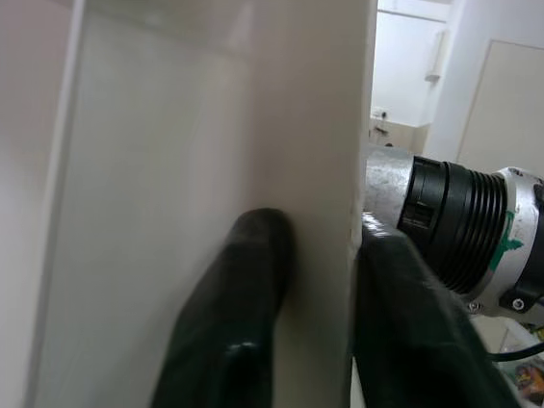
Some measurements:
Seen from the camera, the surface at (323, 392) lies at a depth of 78 millimetres.
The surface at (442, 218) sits 155 millimetres from the camera.
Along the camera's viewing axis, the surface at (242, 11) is 116 millimetres out.
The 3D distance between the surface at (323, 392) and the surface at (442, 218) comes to 101 millimetres.
